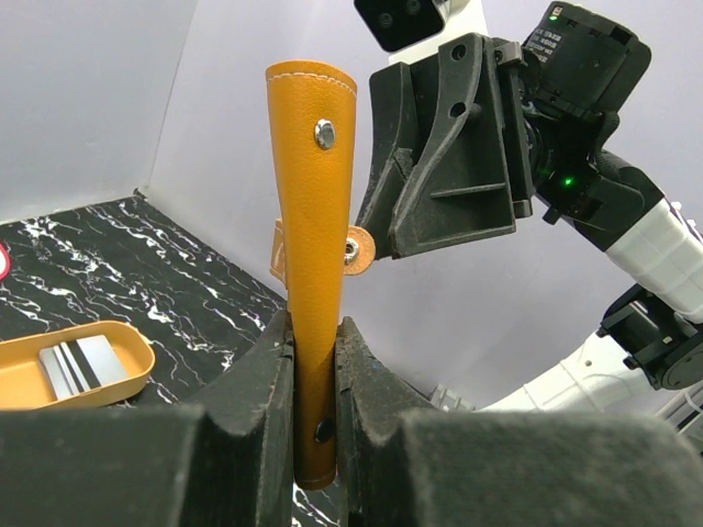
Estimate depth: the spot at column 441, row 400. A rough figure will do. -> 85 cm.
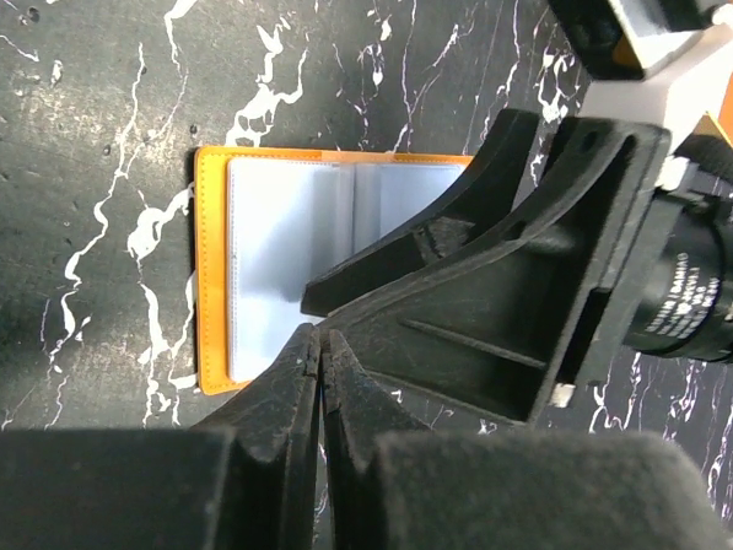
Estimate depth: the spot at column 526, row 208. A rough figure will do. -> 17 cm.
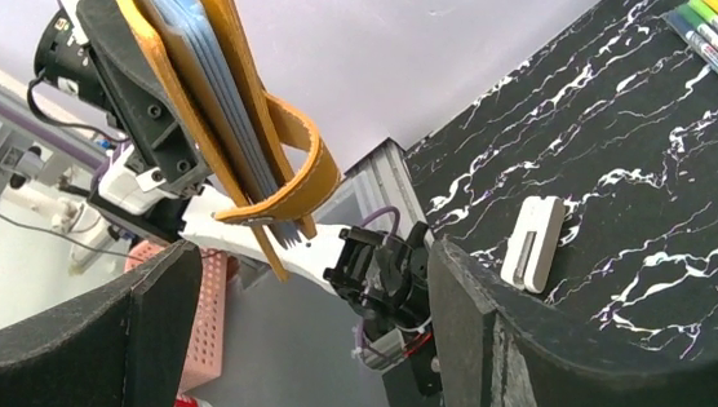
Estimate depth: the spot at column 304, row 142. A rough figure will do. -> 16 cm.
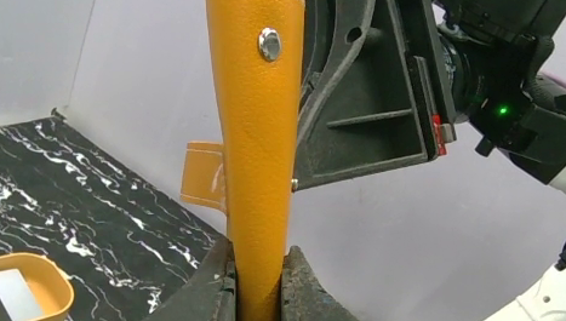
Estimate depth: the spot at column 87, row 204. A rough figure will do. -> 80 cm.
